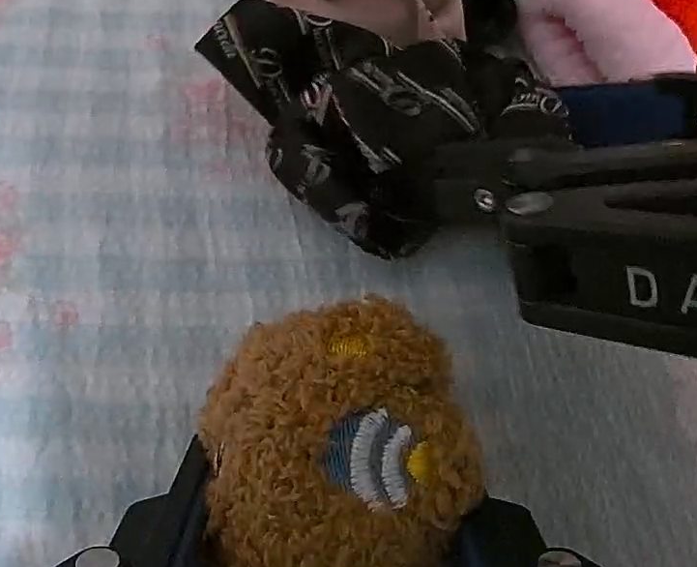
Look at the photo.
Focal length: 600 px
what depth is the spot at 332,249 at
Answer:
0.141 meters
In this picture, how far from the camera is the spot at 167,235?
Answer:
0.132 meters
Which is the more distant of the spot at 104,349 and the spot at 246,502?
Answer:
the spot at 104,349
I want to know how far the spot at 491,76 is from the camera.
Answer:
0.145 meters
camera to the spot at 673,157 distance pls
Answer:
0.082 meters
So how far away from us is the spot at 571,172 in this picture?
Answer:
0.094 meters
